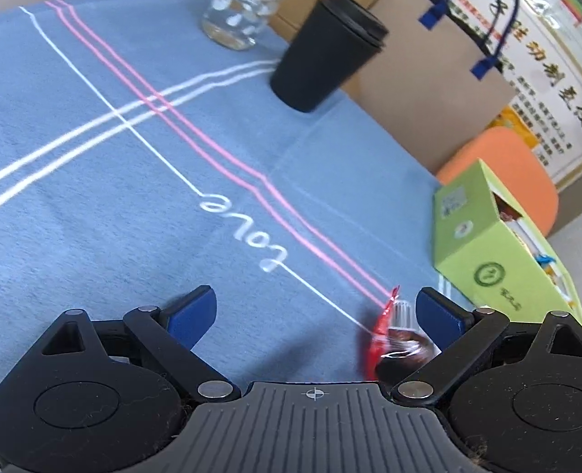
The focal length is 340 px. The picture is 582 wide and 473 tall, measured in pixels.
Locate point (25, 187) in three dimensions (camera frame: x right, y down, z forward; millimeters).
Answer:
(-142, -23, 140)

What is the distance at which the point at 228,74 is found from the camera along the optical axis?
0.316 metres

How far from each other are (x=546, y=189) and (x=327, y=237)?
751mm

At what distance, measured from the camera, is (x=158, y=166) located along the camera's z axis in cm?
20.6

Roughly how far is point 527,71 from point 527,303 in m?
0.856

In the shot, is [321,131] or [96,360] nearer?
[96,360]

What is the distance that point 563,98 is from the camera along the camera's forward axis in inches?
29.62

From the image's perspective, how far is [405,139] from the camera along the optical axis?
2.665 feet

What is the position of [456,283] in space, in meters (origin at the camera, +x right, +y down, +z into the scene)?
(0.180, 0.054, 0.342)

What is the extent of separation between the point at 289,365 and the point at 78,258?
0.127 m

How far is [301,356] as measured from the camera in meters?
0.194

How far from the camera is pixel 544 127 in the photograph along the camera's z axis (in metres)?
0.836

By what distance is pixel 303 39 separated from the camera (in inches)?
11.89

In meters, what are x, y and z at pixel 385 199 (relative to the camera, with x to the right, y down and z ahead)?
(0.101, -0.039, 0.358)

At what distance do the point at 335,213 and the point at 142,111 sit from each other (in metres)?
0.177

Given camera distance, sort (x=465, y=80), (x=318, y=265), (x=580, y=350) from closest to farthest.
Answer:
(x=580, y=350) < (x=318, y=265) < (x=465, y=80)

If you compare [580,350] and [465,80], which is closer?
[580,350]

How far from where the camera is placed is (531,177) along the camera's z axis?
0.676 m

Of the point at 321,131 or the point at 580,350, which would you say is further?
the point at 321,131

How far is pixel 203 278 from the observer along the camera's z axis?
0.608 ft

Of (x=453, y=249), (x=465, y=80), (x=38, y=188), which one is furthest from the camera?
(x=465, y=80)

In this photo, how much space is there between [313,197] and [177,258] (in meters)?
0.139

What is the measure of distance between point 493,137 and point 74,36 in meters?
0.792
